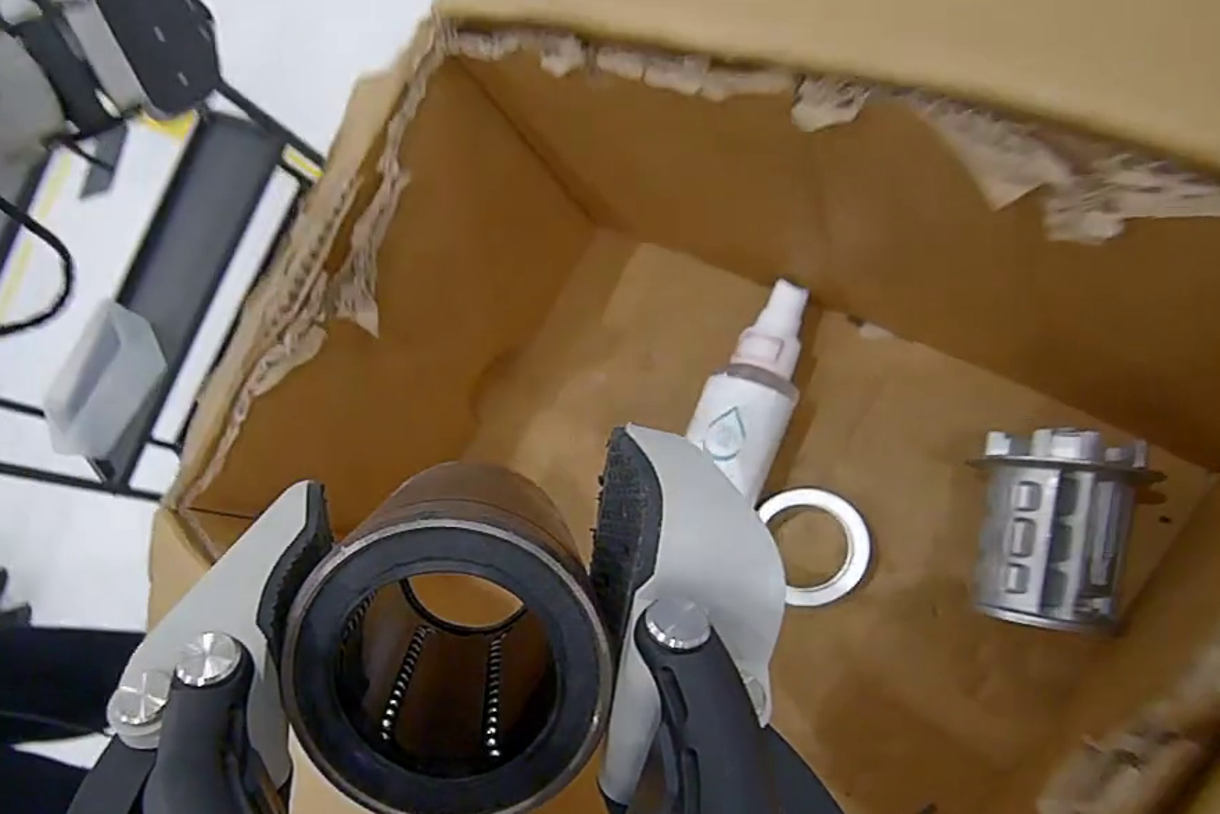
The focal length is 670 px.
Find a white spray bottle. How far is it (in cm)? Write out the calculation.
Position in the image: (757, 390)
Edge pixels: (715, 373), (795, 405)
Apparent size = √((795 − 715)² + (405 − 373)²) = 86 px
Physical size ≈ 3.6 cm
Distance from the camera = focal length × physical size ÷ apparent size = 670 × 3.6 ÷ 86 = 28.0 cm
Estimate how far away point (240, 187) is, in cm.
114.3
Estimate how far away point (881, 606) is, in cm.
26.4
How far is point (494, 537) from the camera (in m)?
0.093
